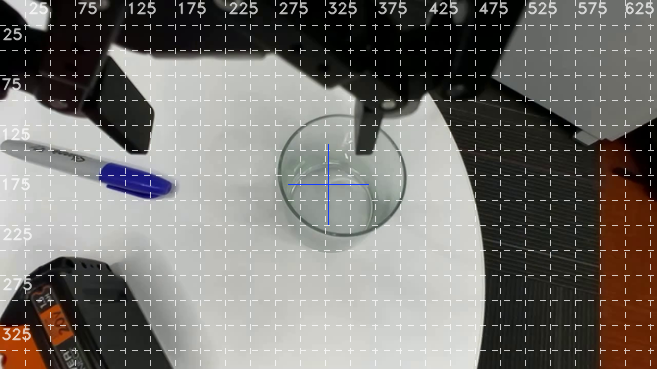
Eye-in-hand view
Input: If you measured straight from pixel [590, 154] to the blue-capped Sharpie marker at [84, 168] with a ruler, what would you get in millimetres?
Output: It comes to 1293 mm.
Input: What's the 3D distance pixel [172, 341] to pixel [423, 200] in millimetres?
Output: Looks like 228 mm.
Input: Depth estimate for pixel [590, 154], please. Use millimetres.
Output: Roughly 1132 mm from the viewpoint.
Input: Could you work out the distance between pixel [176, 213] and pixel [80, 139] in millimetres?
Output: Around 108 mm.
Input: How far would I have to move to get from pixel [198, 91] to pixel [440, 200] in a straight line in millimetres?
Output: 236 mm
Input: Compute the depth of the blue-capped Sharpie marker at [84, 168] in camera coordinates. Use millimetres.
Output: The depth is 299 mm.
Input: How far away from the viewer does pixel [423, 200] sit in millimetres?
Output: Depth: 324 mm.
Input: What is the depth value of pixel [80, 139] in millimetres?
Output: I'd say 321 mm.
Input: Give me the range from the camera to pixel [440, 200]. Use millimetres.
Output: Somewhere near 324 mm.
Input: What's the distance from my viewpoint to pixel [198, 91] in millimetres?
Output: Maybe 343 mm.
